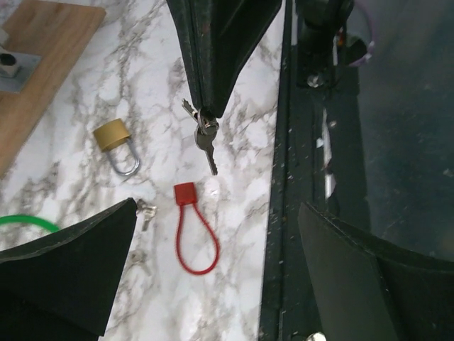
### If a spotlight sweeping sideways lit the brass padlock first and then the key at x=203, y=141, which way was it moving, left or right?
Right

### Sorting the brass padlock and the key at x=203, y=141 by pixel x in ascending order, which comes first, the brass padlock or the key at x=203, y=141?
The brass padlock

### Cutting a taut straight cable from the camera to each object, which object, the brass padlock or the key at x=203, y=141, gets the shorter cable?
The key

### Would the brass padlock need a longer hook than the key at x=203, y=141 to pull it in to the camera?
Yes

